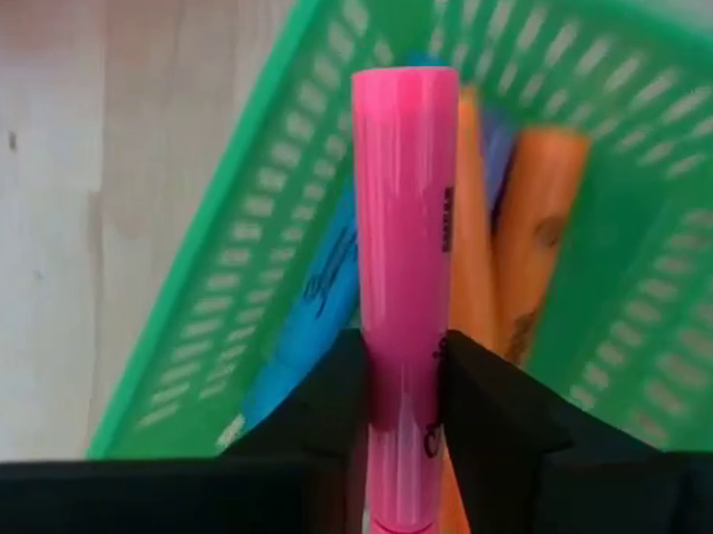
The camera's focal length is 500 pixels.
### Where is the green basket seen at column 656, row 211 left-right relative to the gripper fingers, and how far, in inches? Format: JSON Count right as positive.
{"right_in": 3.0}

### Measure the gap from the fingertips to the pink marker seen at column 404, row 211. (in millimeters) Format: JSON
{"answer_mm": 38}

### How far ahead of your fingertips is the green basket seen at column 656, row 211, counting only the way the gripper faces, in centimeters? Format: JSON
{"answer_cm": 4.1}

